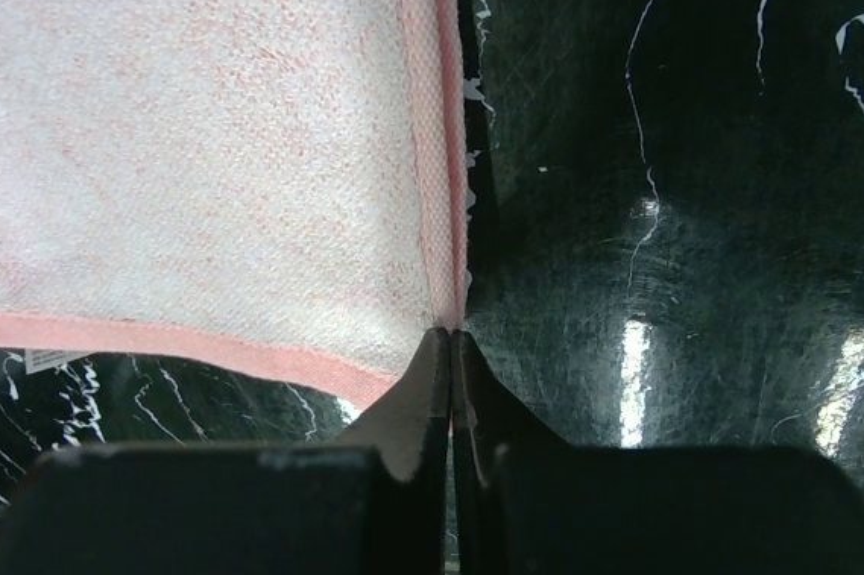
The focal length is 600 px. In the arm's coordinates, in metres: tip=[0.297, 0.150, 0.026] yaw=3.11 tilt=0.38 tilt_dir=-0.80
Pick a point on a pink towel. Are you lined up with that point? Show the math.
Pink towel: pixel (216, 135)
Spot straight below the gripper: (462, 315)
Gap right in the picture: about -0.061 m
Gap up in the picture: about 0.046 m
Picture right, in the arm's axes = (cos(yaw), sin(yaw)) = (cos(3.11), sin(3.11)) = (-1.000, 0.032)
Picture up, in the arm's axes = (-sin(yaw), cos(yaw)) = (-0.032, -1.000)
Move = gap right * picture right + gap up * picture up = -0.061 * (-1.000, 0.032) + 0.046 * (-0.032, -1.000) = (0.060, -0.048) m
New position = tip + move = (0.297, 0.150) + (0.060, -0.048) = (0.357, 0.102) m
Distance to move = sqrt(0.060^2 + (-0.048)^2) = 0.077 m
Lined up (within 0.02 m)? 0.077 >= 0.02, so no
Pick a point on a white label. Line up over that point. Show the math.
White label: pixel (47, 363)
Spot straight below the gripper: (462, 315)
Gap right in the picture: about -0.185 m
Gap up in the picture: about -0.073 m
Picture right, in the arm's axes = (cos(yaw), sin(yaw)) = (cos(3.11), sin(3.11)) = (-1.000, 0.032)
Picture up, in the arm's axes = (-sin(yaw), cos(yaw)) = (-0.032, -1.000)
Move = gap right * picture right + gap up * picture up = -0.185 * (-1.000, 0.032) + (-0.073) * (-0.032, -1.000) = (0.187, 0.067) m
New position = tip + move = (0.297, 0.150) + (0.187, 0.067) = (0.484, 0.217) m
Distance to move = sqrt(0.187^2 + 0.067^2) = 0.199 m
Lined up before moving (within 0.02 m)? 0.199 >= 0.02, so no
